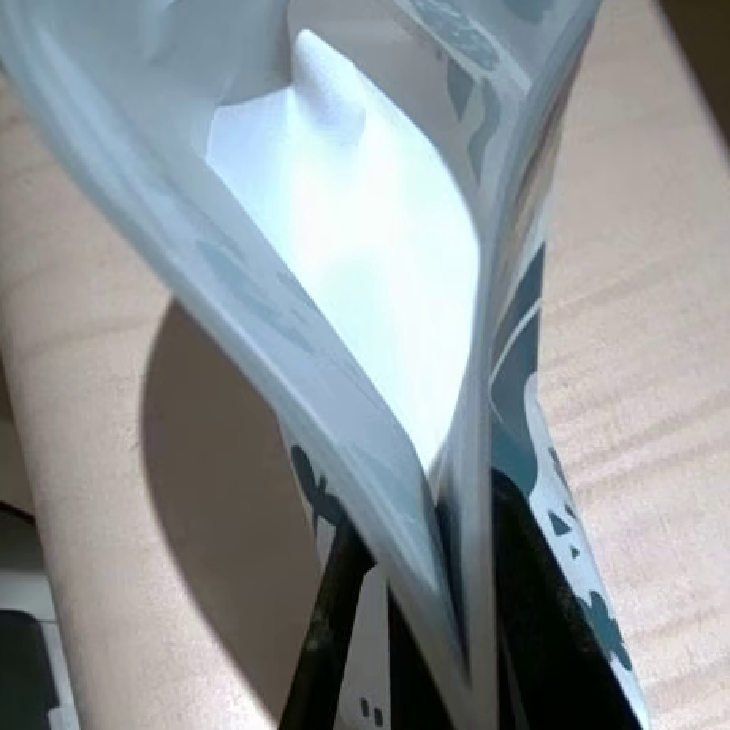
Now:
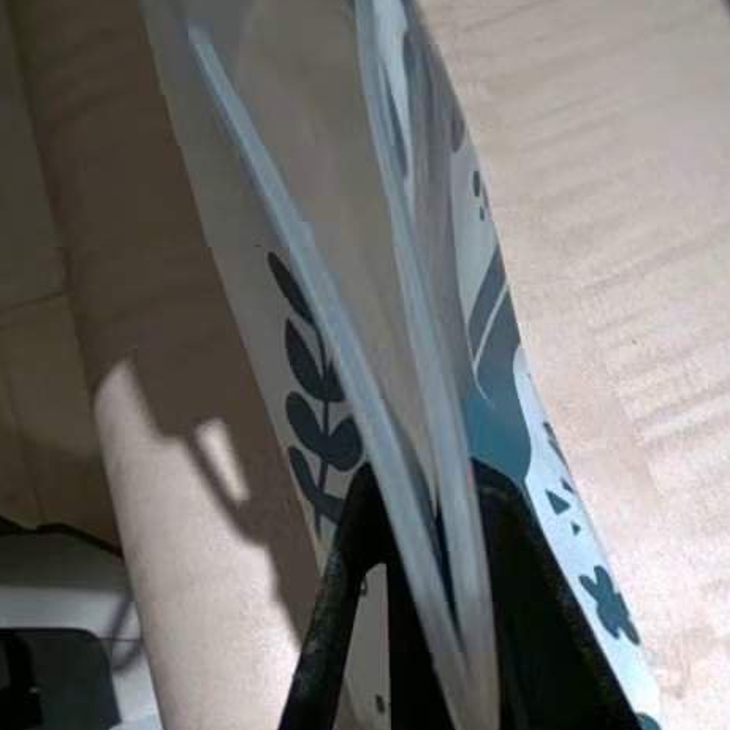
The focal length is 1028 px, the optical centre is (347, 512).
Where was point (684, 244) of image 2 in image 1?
[618, 284]
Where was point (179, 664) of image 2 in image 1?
[104, 709]
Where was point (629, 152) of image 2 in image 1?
[566, 186]
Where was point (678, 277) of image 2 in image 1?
[611, 319]
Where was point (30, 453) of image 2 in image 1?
out of view
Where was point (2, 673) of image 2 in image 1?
out of view
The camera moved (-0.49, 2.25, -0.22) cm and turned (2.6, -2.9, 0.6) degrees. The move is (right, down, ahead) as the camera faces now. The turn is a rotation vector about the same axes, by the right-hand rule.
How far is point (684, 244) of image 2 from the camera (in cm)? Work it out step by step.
In image 1: (618, 284)
Lens distortion: small
Corrected for the turn = (618, 284) rotated by (-2.6, 2.9, -0.6) degrees = (670, 326)
Disparity in y = 326 − 244 = 82 px
Pixels from centre = 326 − 512 = -186 px
Depth = (focal length × move down − pixels from centre × move ahead) / disparity = (1028 × 2.25 − (-186) × (-0.22)) / 82 = (2313 − 40.92) / 82 = 2272.08 / 82 = 27.7 cm
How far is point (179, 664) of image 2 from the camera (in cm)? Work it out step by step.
In image 1: (104, 709)
Lens distortion: small
Corrected for the turn = (104, 709) rotated by (-2.6, 2.9, -0.6) degrees = (159, 758)
Disparity in y = 758 − 664 = 94 px
Pixels from centre = 758 − 512 = 246 px
Depth = (focal length × move down − pixels from centre × move ahead) / disparity = (1028 × 2.25 − 246 × (-0.22)) / 94 = (2313 − (-54.12)) / 94 = 2367.12 / 94 = 25.2 cm
